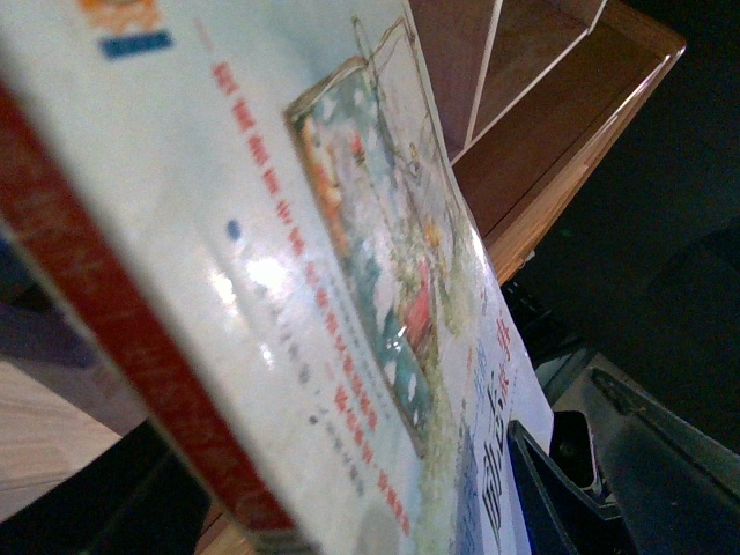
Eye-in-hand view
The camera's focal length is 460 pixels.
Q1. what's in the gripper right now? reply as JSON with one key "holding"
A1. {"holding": "book"}

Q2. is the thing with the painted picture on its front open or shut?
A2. shut

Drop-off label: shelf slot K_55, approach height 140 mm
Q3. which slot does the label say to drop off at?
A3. shelf slot K_55

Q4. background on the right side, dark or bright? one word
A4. dark

Q5. Need depth of the spot at pixel [153, 530] from the camera. Use centimetres.
A5. 6.9

